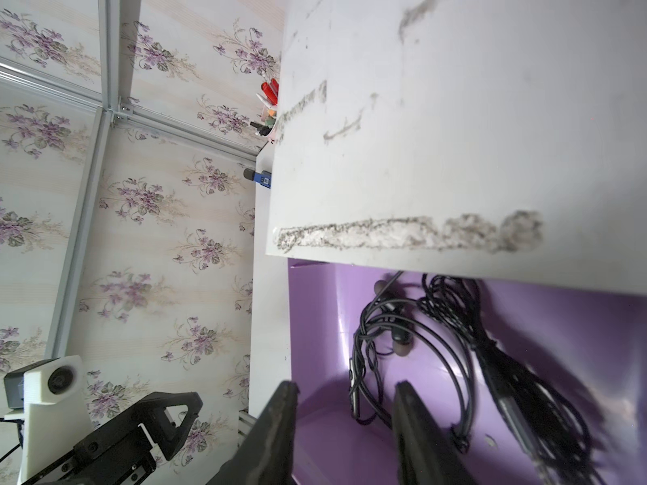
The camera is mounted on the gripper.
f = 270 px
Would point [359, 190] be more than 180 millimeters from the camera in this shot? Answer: no
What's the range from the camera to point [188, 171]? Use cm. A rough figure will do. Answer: 83
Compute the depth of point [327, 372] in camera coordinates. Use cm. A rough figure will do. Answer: 22
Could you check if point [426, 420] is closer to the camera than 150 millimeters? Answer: yes
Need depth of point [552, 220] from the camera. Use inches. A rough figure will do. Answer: 2
